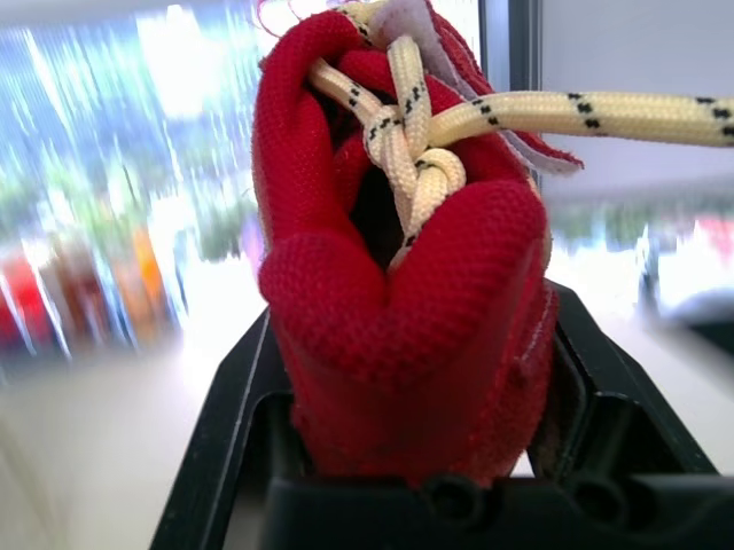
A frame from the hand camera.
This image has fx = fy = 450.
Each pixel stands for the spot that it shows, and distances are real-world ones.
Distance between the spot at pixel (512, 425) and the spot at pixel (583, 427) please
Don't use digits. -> One centimetre
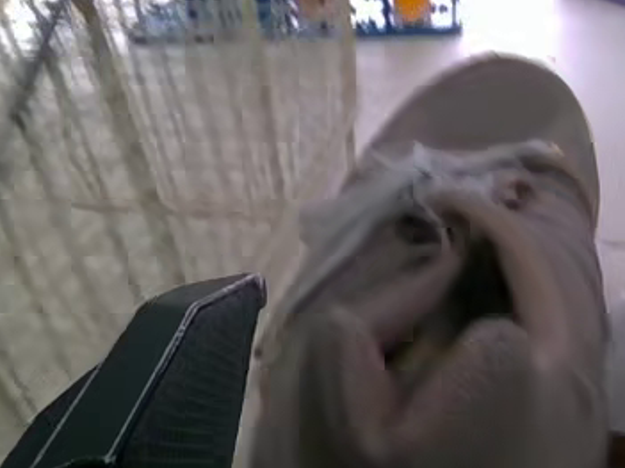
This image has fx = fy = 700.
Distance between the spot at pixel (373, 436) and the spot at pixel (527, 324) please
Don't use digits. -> Three centimetres
